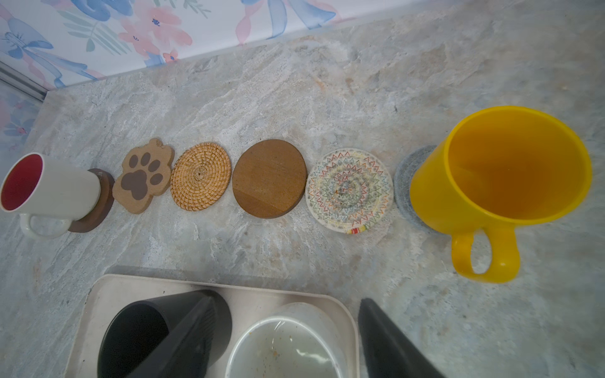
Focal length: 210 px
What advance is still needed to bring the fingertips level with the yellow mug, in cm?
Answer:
Approx. 12.6 cm.
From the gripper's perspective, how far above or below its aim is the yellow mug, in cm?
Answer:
Up by 1.1 cm.
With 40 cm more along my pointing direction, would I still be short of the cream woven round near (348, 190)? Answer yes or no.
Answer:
No.
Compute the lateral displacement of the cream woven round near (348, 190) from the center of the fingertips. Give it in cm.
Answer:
Right by 8.1 cm.
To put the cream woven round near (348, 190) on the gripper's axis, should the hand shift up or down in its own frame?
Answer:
Down.
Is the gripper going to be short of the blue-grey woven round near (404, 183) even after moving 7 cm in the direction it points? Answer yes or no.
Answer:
Yes.
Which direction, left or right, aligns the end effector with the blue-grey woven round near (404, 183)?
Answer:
Right.
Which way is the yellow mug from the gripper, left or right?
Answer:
Right.
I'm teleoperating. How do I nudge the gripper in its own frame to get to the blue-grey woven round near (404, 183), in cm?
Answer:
Right by 14.4 cm, down by 2.0 cm, forward by 16.6 cm.
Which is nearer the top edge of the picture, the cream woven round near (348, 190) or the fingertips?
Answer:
The cream woven round near (348, 190).
